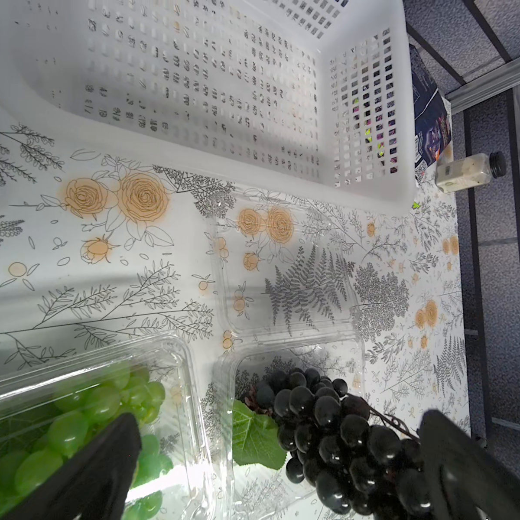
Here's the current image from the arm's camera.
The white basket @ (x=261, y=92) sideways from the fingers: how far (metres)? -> 0.015 metres to the left, approximately.
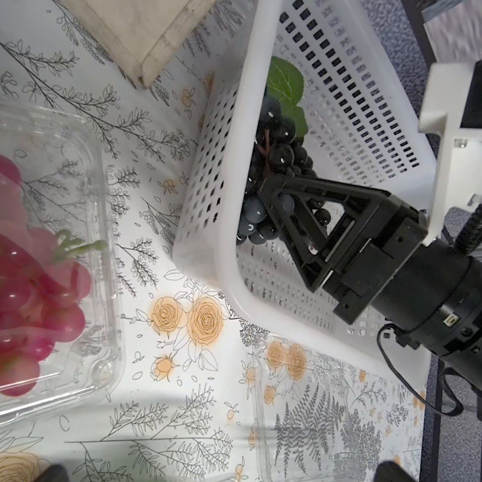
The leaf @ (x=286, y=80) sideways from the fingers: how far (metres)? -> 0.055 metres to the right, approximately.
